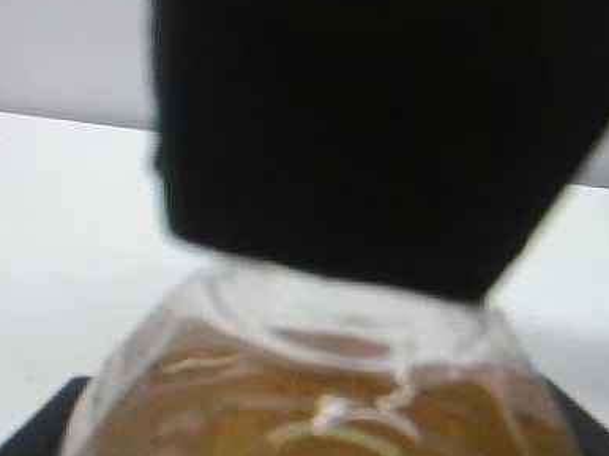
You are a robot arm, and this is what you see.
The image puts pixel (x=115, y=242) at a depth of 439 millimeters.
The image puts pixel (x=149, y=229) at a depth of 455 millimeters.
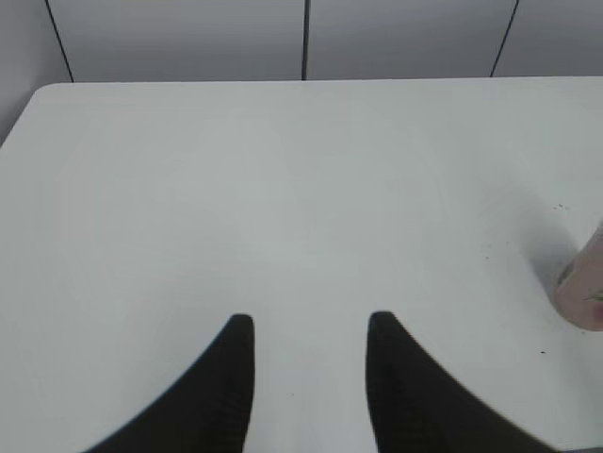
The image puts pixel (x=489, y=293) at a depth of 362 millimeters.
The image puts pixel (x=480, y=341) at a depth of 331 millimeters.
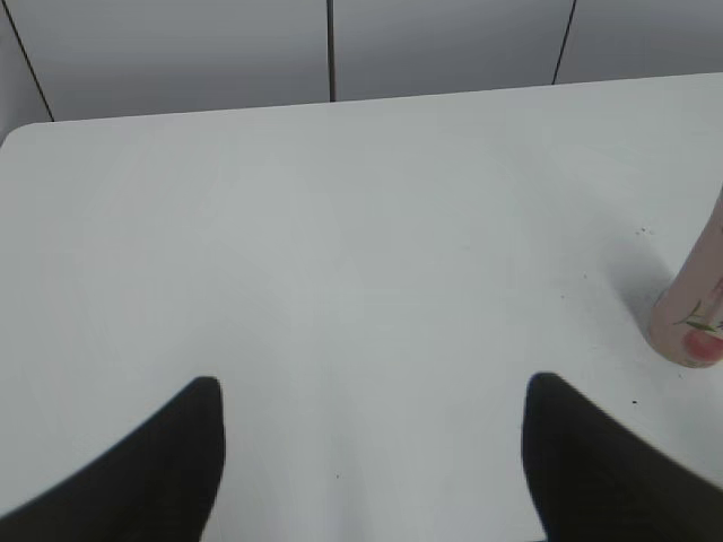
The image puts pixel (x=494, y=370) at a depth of 352 millimeters.
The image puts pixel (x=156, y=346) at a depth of 374 millimeters.
